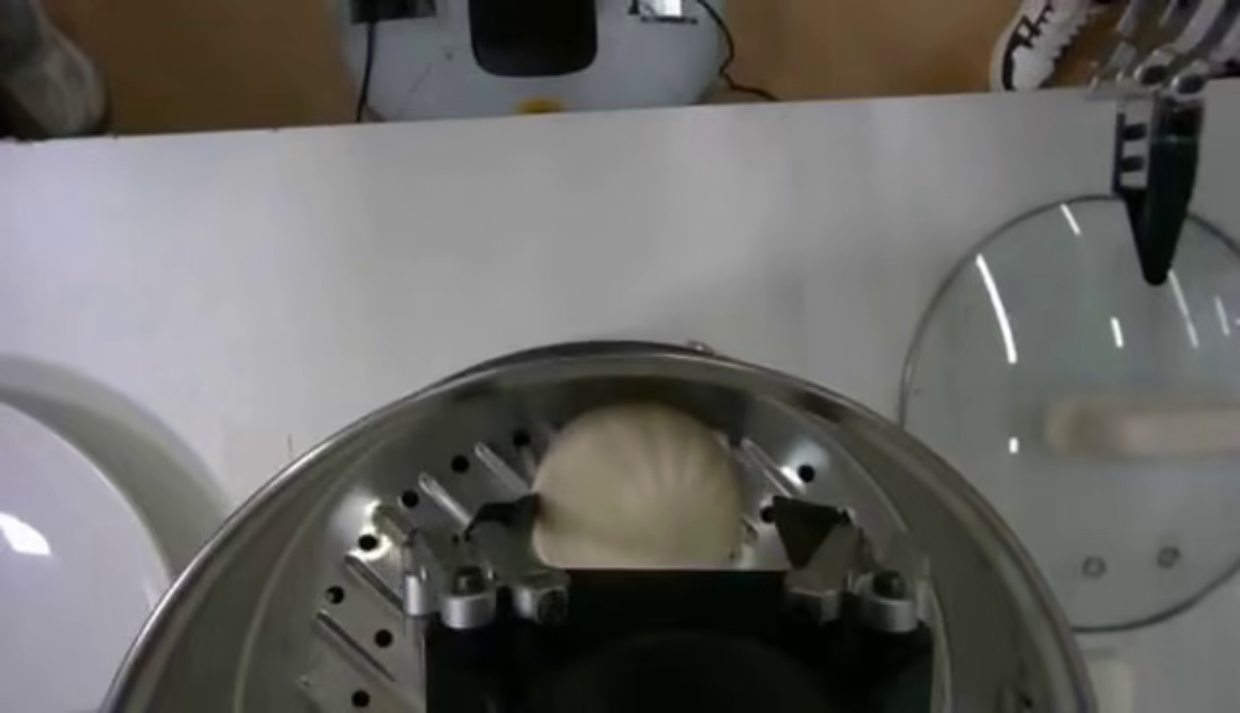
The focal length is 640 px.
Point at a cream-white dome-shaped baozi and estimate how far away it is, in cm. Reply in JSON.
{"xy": [638, 485], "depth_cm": 21.6}
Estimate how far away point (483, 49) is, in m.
0.845
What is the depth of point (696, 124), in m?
0.394
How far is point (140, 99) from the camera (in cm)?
101.0
